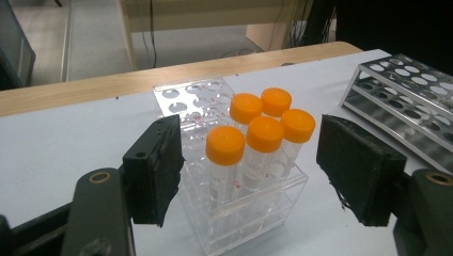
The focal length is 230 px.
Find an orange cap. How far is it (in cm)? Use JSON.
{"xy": [225, 141], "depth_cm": 12.3}
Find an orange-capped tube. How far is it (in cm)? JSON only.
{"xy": [276, 97], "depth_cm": 15.5}
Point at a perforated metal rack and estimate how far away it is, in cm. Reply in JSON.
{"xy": [395, 104], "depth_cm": 31.0}
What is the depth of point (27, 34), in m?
2.020
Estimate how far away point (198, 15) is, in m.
1.447
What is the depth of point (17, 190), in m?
0.219
